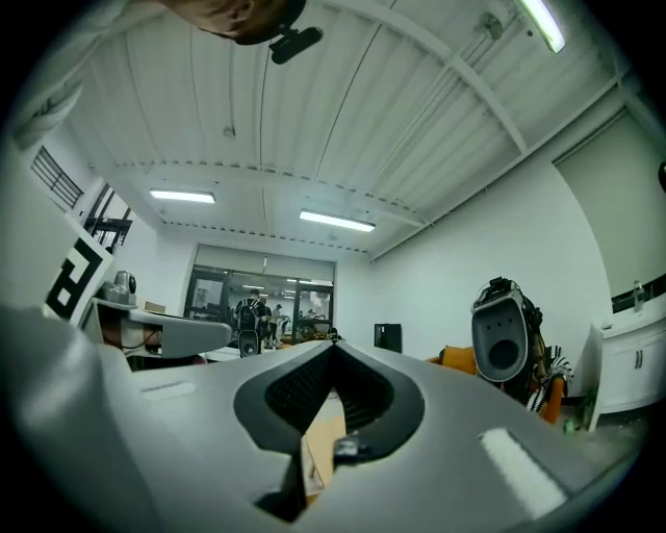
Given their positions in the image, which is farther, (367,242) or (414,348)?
(367,242)

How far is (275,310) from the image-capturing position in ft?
11.090

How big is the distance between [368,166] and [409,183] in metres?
0.632

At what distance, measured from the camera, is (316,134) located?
132.5cm

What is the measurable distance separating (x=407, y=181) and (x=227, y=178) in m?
2.308

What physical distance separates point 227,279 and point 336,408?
10.865ft

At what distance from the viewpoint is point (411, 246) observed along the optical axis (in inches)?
111.71

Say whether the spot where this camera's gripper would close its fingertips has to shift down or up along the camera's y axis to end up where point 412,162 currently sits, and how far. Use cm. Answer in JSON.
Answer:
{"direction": "up", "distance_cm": 125.3}

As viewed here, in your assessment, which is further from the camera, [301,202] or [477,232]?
[301,202]

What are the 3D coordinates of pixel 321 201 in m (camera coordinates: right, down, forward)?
(-0.214, -0.975, 2.325)

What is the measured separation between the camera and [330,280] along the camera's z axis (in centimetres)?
389.8

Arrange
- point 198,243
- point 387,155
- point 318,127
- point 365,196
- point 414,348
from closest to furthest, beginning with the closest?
point 318,127, point 387,155, point 365,196, point 414,348, point 198,243

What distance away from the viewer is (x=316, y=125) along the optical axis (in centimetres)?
122.8

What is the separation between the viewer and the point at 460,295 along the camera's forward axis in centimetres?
180.2

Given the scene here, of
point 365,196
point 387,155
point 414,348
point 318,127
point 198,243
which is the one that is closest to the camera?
point 318,127

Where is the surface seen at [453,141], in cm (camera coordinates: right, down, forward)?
(126.0, -131.9, 117.9)

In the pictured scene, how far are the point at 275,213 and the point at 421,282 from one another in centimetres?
284.3

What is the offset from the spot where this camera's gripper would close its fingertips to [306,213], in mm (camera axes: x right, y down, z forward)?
(-374, -732, 1925)

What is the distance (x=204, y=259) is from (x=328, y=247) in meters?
3.045

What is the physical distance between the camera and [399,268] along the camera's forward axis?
311.2cm

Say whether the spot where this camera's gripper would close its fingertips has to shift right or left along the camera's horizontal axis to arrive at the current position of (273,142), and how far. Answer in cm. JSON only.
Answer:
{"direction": "left", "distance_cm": 65.7}

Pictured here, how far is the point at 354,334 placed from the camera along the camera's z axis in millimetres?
3443

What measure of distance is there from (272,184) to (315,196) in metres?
0.576

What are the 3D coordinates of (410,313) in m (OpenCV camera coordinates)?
(1.377, 0.898, 2.643)

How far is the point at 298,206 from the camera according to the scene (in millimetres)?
2464

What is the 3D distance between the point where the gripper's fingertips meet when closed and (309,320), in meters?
3.698

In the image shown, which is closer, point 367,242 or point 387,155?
point 387,155
